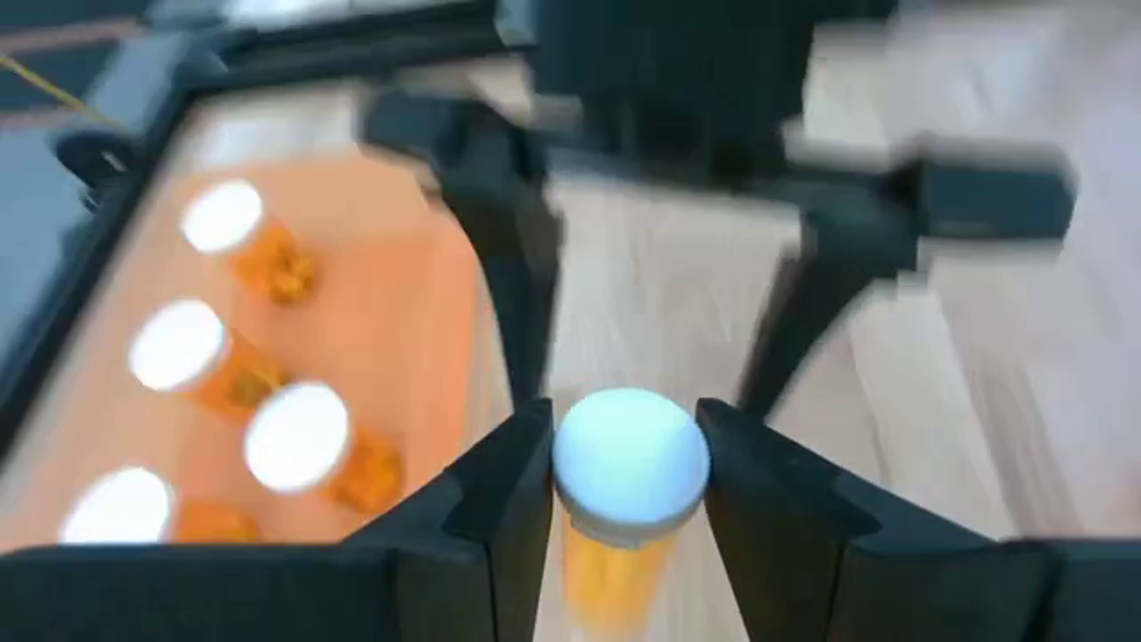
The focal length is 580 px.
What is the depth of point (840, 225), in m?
0.13
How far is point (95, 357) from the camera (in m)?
0.37
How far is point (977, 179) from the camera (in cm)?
12.2
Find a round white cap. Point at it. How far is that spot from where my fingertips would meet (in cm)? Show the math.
Where the fingertips would meet: at (628, 427), depth ≈ 11.0 cm
Round white cap: at (298, 427), depth ≈ 23.9 cm
Ahead = object depth - fingertip depth = 23.9 - 11.0 = 12.9 cm
Right of the fingertips ≈ -12.5 cm
Down from the fingertips ≈ 2.3 cm
Straight-line distance = √(ahead² + right² + down²) = √(12.9² + (-12.5)² + 2.3²) = 18.1 cm
